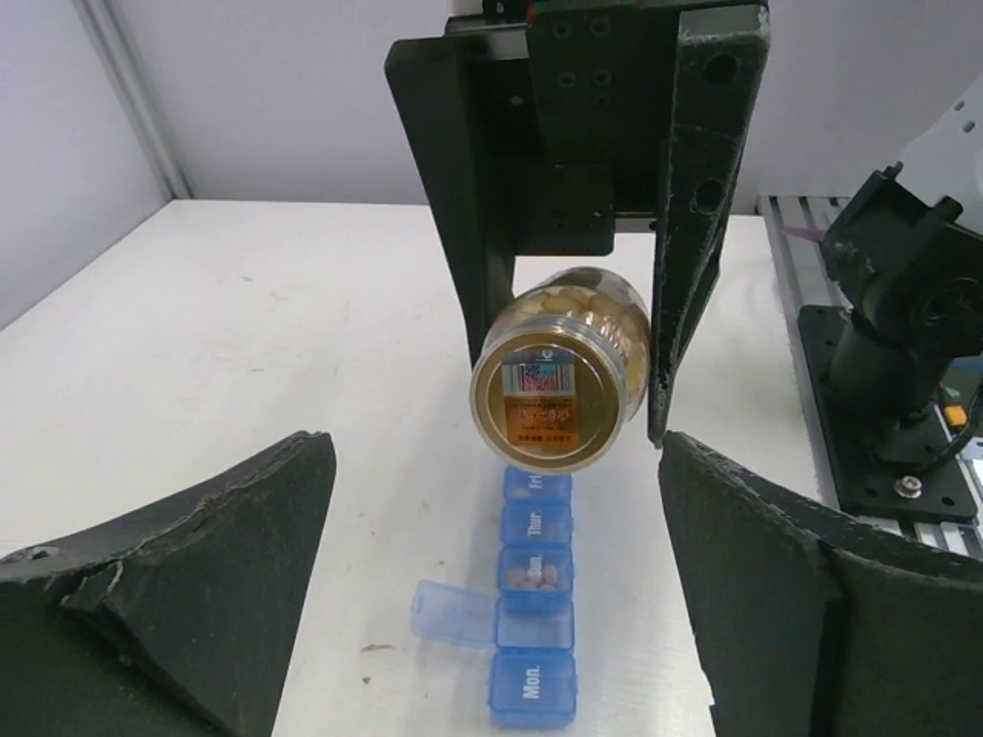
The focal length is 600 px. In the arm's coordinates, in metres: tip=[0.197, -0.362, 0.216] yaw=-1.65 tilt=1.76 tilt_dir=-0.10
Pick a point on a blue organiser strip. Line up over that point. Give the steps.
Blue organiser strip: at (535, 614)
Going straight down, the gripper lands at: (531, 724)
Offset right in the picture ≈ 0.004 m
Offset up in the picture ≈ 0.048 m
Picture right, in the arm's axes = (cos(yaw), sin(yaw)) = (cos(-1.65), sin(-1.65)) = (-0.079, -0.997)
Picture up, in the arm's axes = (-sin(yaw), cos(yaw)) = (0.997, -0.079)
Move = offset right * picture right + offset up * picture up = 0.004 * (-0.079, -0.997) + 0.048 * (0.997, -0.079) = (0.048, -0.008) m
New position = tip + move = (0.197, -0.362) + (0.048, -0.008) = (0.245, -0.370) m
Length of the move = sqrt(0.048^2 + (-0.008)^2) = 0.049 m
Lined up already (within 0.02 m)? 0.049 >= 0.02, so no
